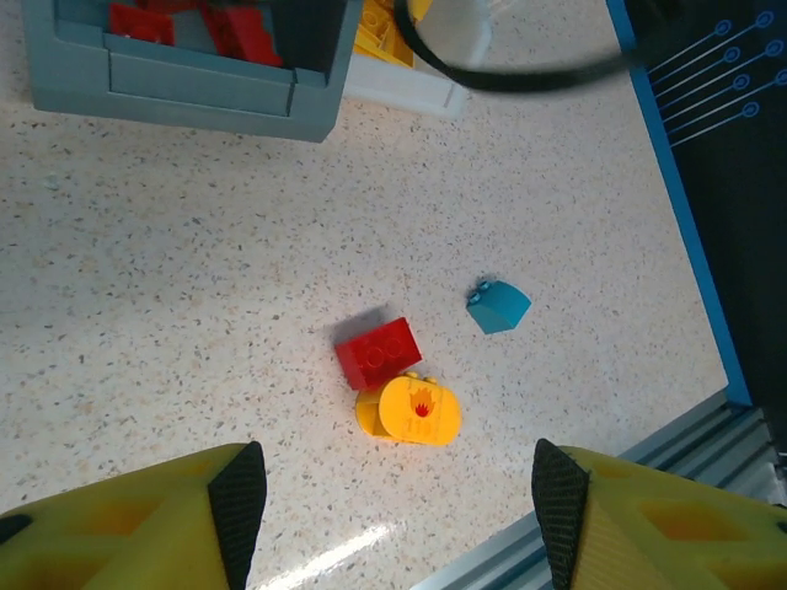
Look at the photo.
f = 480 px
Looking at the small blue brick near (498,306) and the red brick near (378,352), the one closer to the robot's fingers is the red brick.
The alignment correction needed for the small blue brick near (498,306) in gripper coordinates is 0.07 metres to the right and 0.10 metres down.
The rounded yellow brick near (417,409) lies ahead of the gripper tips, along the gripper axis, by 0.17 metres.
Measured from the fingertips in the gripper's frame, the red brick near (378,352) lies 0.01 metres to the left, 0.10 metres down and 0.19 metres forward.
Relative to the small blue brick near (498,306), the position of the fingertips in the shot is lower.
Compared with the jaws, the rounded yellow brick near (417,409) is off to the right.
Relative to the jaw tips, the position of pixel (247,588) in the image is lower.
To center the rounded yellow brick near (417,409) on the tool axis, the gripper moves 0.01 metres to the right and 0.13 metres down.
